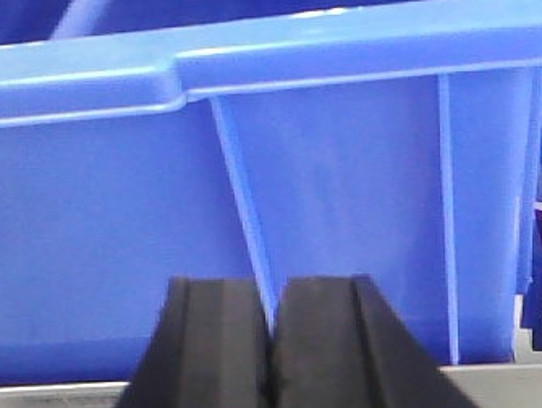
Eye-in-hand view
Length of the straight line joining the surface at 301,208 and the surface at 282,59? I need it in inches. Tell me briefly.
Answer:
The distance of the surface at 301,208 from the surface at 282,59 is about 2.6in.
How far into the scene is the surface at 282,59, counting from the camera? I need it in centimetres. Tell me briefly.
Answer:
The range from the camera to the surface at 282,59 is 22.0cm.
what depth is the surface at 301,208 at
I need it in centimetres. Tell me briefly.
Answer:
The surface at 301,208 has a depth from the camera of 27.2cm.
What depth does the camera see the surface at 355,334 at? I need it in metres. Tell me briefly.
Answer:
In this image, the depth of the surface at 355,334 is roughly 0.100m.
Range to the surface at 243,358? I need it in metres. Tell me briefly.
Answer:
The range from the camera to the surface at 243,358 is 0.094m.
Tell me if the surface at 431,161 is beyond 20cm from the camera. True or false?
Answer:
true
